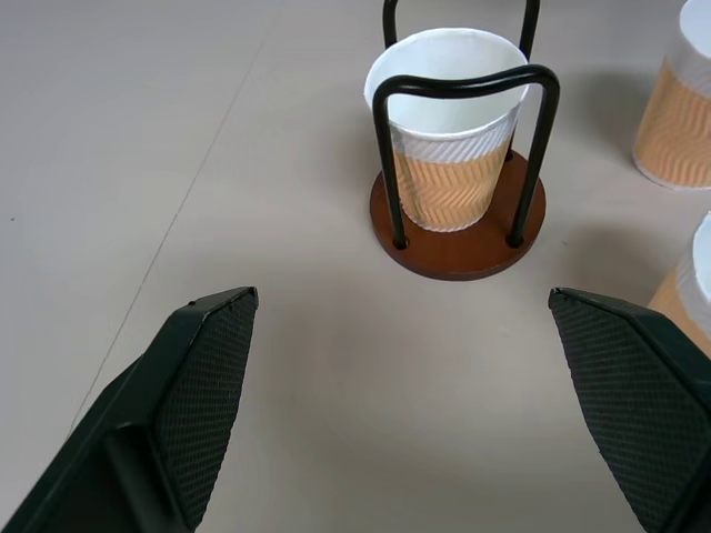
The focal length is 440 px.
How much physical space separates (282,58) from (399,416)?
314mm

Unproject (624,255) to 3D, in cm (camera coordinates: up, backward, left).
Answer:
(0.7, -24.1, -14.9)

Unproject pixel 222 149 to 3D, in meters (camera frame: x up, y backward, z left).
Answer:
(0.092, -0.336, 0.102)

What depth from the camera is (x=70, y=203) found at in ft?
1.102

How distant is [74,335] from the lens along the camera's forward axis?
278mm

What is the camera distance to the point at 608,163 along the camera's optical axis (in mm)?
272

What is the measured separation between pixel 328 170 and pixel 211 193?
0.086 m

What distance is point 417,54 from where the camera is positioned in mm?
213

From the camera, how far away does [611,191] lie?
0.262 metres

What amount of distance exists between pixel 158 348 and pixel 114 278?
10.25 inches

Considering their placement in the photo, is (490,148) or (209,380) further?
(490,148)

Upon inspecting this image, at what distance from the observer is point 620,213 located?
25.4 centimetres

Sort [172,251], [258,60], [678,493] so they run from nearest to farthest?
[678,493] → [172,251] → [258,60]

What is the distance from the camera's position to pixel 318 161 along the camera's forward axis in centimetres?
31.2

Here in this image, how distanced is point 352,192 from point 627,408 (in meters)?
0.235

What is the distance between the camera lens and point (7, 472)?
0.803ft

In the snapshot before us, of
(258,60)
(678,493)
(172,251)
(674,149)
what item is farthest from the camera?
(258,60)

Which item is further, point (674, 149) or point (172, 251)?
point (172, 251)

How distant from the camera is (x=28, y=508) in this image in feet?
0.171

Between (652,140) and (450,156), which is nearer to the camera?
(450,156)

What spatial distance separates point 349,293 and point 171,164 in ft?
0.610

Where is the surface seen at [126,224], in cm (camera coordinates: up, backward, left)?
(3.2, -31.6, 16.6)

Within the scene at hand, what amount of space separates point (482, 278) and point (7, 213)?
36.5cm
